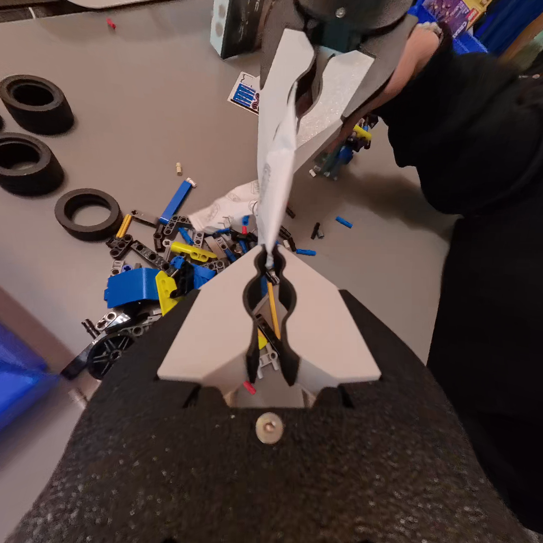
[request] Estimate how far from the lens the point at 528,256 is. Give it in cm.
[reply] about 24.4cm
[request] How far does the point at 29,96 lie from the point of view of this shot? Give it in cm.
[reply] about 20.2cm
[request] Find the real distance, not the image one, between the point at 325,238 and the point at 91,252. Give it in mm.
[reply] about 237mm
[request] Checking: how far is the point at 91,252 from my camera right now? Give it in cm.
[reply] about 18.5cm
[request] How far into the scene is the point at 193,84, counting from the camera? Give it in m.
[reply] about 0.296m
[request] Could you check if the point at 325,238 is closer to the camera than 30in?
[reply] yes
